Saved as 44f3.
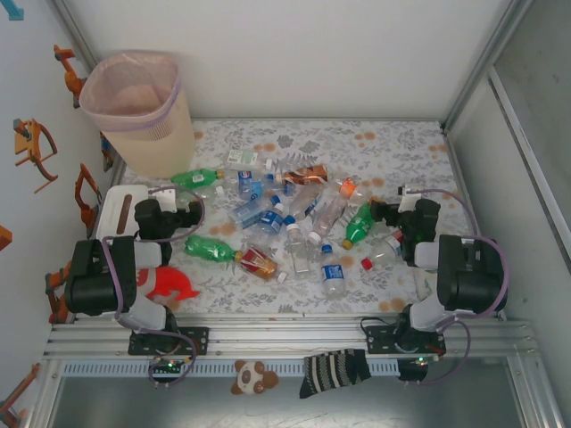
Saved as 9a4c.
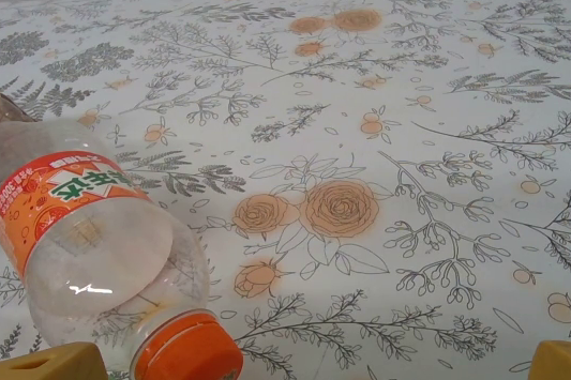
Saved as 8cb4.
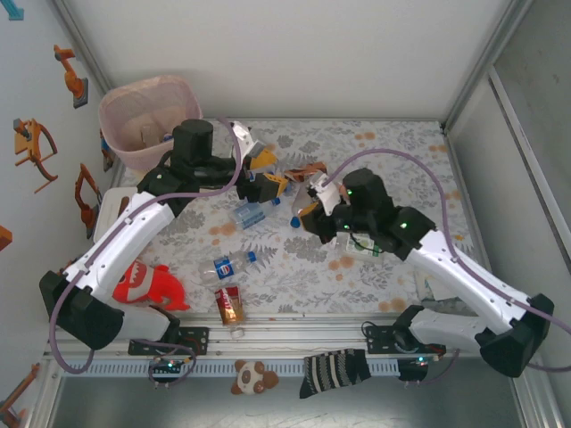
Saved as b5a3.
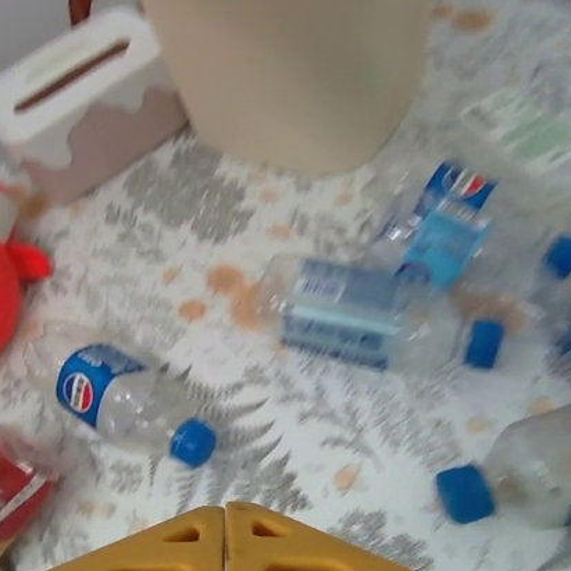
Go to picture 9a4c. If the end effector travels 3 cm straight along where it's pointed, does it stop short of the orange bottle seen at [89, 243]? yes
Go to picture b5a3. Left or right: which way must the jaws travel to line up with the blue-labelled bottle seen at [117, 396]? left
